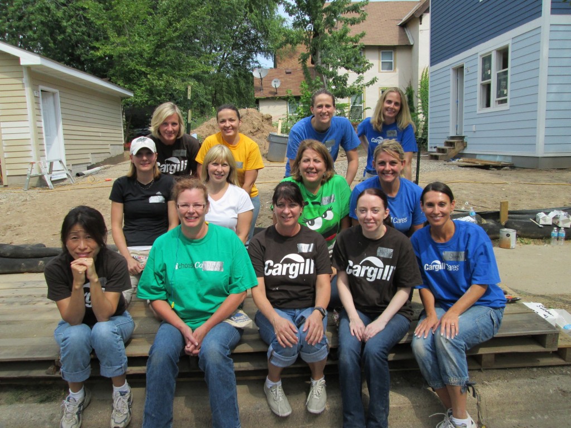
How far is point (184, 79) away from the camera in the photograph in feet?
64.6

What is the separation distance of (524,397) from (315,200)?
1771 mm

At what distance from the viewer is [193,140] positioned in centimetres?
386

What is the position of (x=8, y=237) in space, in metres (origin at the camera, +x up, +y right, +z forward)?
(-0.35, -4.06, 6.31)

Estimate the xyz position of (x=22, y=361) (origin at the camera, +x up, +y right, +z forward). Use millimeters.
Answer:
(-886, -1579, 2592)

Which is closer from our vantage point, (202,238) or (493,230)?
(202,238)

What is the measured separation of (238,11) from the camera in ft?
84.4

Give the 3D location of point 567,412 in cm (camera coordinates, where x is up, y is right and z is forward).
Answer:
(-114, 162, 247)

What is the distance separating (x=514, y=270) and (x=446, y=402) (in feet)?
8.72

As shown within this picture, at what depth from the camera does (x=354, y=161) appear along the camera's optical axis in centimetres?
385

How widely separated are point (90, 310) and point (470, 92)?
12.6m

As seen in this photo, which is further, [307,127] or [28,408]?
[307,127]

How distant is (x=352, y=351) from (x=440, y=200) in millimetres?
1018

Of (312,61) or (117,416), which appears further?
(312,61)

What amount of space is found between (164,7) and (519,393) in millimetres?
20427

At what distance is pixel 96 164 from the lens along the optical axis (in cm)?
1452

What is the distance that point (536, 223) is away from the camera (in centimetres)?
545

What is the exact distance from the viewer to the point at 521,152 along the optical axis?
10414mm

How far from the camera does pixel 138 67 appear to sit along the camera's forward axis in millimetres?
17578

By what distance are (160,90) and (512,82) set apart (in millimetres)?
13313

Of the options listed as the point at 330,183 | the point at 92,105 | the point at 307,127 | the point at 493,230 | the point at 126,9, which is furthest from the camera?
the point at 126,9

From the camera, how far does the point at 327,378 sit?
8.79 feet

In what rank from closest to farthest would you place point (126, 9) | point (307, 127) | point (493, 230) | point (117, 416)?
point (117, 416) → point (307, 127) → point (493, 230) → point (126, 9)
